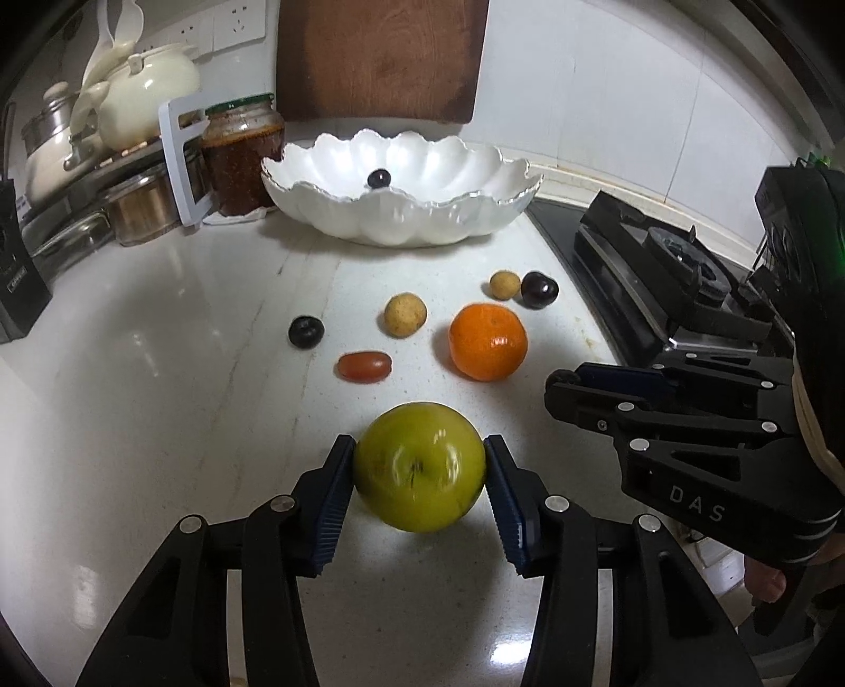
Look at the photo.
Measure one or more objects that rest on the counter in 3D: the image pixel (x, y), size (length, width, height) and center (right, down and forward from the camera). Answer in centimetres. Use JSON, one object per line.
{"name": "orange tangerine", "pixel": [488, 342], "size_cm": [4.2, 3.2, 3.4], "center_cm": [3.5, 0.4, 17.8]}

